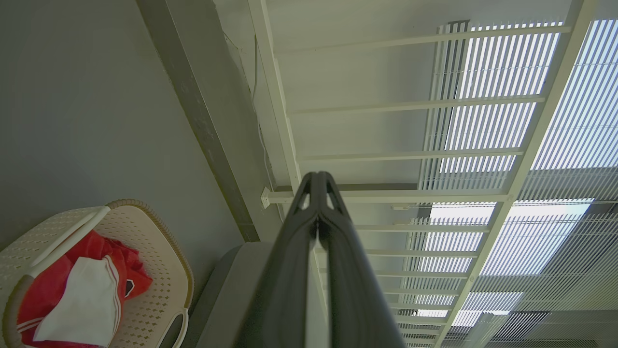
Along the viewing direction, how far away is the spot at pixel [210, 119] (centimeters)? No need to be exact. Approximately 67 centimeters.
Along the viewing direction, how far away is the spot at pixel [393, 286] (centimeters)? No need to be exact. Approximately 136 centimeters.
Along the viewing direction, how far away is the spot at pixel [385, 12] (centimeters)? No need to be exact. Approximately 74 centimeters.
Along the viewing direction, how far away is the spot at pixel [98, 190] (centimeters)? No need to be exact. Approximately 43 centimeters.
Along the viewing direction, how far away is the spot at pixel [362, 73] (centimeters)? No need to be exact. Approximately 90 centimeters.
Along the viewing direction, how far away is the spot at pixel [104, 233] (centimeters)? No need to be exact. Approximately 41 centimeters.
